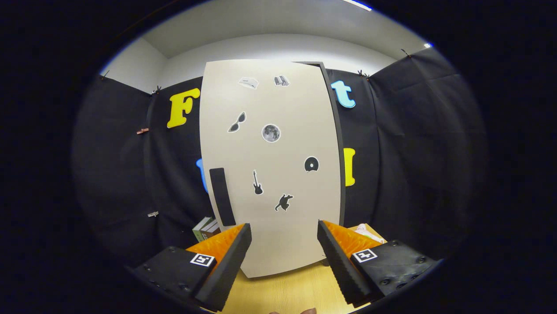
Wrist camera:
The real-world distance between the green-and-white box at (205, 229) and the point at (383, 82) is approximately 1.656 m.
In this image, the depth of the green-and-white box at (205, 229) is roughly 0.497 m.
The camera is separated from the point at (386, 150) by 0.968 m.
